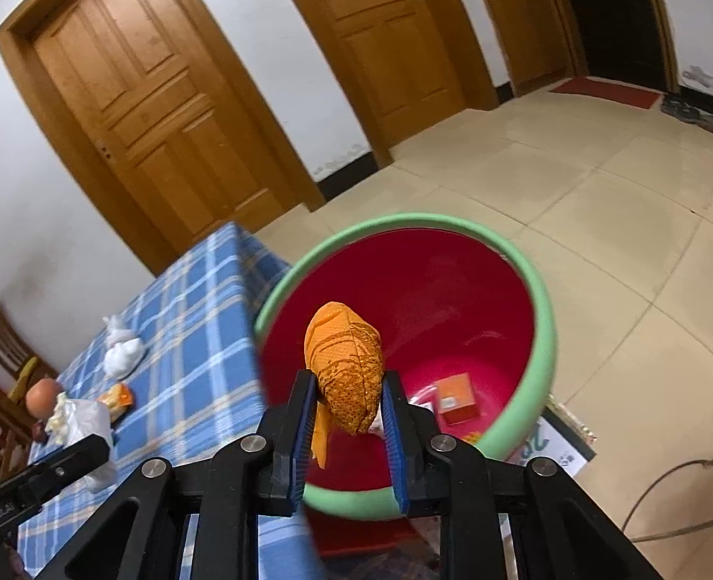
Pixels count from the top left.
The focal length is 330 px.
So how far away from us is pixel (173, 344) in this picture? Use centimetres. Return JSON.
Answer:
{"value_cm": 30.0}
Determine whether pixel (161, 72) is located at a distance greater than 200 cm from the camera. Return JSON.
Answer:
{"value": false}
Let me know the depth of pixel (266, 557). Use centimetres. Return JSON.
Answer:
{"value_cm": 12.3}
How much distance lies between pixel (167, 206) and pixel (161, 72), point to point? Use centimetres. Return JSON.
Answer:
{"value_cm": 75.2}
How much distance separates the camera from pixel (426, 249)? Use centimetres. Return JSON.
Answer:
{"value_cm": 29.6}
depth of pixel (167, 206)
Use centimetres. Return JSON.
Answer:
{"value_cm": 158.7}
